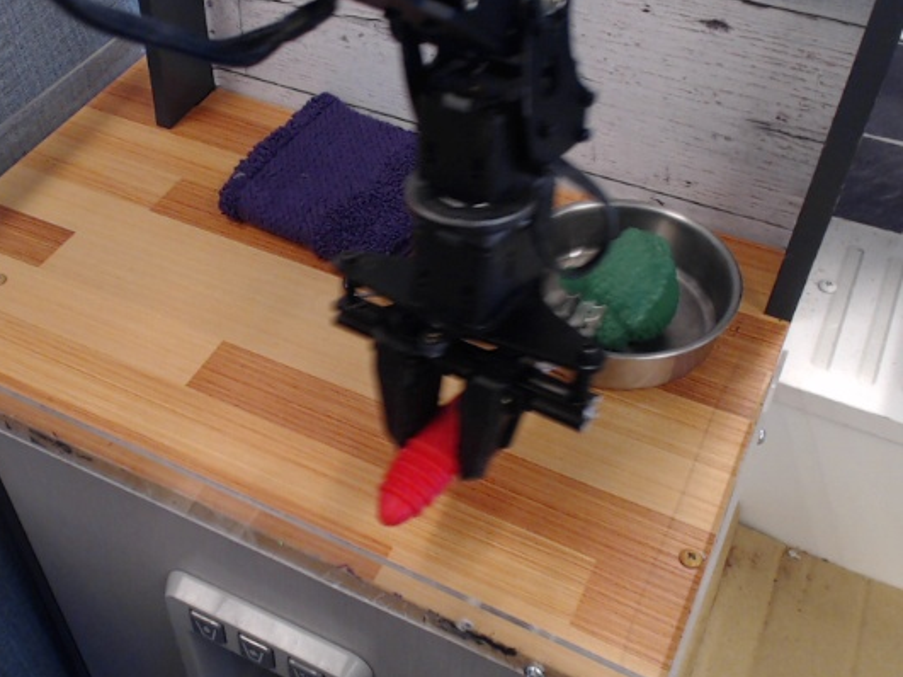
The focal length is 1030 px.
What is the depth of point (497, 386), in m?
0.337
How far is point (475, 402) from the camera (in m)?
0.347
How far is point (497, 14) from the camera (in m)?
0.256
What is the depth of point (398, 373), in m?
0.363
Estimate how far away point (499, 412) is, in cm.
34.3
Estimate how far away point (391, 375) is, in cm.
36.6
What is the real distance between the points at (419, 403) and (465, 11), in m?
0.176
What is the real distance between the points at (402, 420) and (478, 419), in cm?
3.7
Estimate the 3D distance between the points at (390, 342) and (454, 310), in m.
0.032
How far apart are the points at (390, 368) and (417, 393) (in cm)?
2.1
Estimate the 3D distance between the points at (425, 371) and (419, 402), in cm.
1.3
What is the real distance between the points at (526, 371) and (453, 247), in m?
0.054
